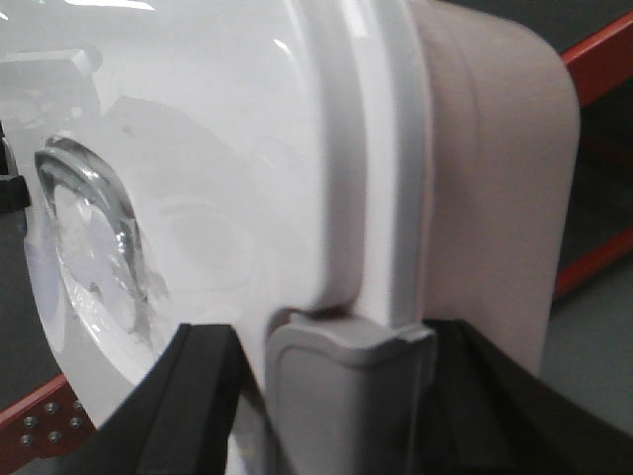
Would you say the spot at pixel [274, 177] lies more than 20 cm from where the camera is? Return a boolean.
False
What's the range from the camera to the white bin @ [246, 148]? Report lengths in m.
0.097 m
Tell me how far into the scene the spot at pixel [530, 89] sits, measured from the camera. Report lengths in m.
0.097 m
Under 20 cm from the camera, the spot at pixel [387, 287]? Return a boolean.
True
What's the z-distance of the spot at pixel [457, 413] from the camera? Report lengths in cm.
7.8 cm
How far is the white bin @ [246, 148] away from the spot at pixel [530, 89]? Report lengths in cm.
5.7 cm
